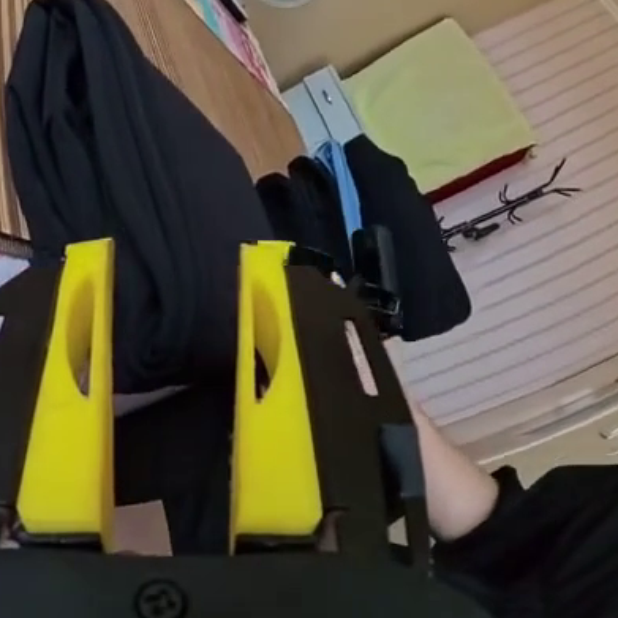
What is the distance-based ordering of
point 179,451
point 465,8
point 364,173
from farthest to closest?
point 465,8
point 364,173
point 179,451

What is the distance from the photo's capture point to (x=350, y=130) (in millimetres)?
2389

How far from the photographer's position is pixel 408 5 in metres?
2.232

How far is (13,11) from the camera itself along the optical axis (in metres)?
0.290

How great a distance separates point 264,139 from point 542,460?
5.146 feet

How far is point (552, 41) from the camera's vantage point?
2.550 meters

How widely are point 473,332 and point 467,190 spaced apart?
2.809ft

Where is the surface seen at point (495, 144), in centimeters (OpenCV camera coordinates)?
(107.5, -86.3, 234.2)

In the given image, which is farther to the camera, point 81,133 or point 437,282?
point 437,282

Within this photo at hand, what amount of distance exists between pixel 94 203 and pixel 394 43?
283.6cm

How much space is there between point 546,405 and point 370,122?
1978mm

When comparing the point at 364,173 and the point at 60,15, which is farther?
the point at 364,173

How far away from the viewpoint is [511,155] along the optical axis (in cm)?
237.6

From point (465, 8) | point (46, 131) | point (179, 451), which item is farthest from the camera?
point (465, 8)

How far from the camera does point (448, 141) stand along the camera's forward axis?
240.2 cm

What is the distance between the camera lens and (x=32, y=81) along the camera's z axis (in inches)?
10.03

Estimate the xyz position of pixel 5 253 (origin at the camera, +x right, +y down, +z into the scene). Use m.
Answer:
(-0.181, -0.031, 0.226)

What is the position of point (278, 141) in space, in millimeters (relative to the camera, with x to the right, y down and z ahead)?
(-71, -467, 1208)

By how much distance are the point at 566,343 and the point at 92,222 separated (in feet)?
9.736

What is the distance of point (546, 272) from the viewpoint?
2641 millimetres

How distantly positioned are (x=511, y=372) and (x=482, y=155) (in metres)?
1.297

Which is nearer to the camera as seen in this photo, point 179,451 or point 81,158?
point 81,158

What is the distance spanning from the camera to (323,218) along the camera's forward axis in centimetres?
79.4
